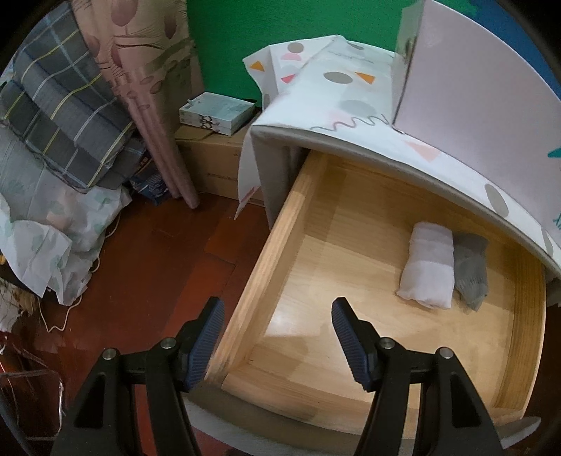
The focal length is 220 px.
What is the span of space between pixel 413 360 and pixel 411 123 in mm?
153

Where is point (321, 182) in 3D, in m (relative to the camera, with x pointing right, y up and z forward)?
(0.059, 0.079, 0.277)

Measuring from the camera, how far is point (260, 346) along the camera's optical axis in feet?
0.652

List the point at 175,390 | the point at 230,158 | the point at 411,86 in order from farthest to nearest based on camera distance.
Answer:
the point at 230,158 > the point at 411,86 > the point at 175,390

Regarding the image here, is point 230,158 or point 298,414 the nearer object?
point 298,414

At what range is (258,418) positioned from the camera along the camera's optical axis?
107 mm

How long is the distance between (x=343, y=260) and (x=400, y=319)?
0.097 metres

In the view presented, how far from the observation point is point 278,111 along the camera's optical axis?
0.144 metres

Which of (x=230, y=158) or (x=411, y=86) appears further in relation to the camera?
(x=230, y=158)

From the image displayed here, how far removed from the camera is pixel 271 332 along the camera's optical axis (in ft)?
0.672

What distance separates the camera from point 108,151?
0.391 meters

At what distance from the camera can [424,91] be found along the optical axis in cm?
9.2

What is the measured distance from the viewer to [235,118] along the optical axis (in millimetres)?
473

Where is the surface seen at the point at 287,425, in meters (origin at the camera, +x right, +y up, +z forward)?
(0.007, -0.128, 0.109)

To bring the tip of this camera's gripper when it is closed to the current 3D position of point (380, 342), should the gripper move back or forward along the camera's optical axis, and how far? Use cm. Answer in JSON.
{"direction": "back", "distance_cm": 5.9}

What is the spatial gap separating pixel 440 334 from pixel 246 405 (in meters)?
0.225

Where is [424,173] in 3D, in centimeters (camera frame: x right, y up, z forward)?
(9.8, 4.5, 11.4)

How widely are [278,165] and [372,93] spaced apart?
0.122m

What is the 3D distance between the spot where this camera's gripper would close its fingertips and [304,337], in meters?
0.098

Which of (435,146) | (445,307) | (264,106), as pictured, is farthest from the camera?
(264,106)

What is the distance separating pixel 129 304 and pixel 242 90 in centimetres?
73.2

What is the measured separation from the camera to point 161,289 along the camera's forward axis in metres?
0.568

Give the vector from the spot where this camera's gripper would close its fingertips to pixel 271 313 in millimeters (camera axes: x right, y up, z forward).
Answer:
(-6, -39, 82)

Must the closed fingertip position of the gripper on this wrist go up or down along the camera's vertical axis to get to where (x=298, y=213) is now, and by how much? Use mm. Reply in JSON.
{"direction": "up", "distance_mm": 58}

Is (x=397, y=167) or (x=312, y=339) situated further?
(x=312, y=339)

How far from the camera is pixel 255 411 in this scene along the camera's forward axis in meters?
0.115

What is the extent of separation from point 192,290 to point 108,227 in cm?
48.6
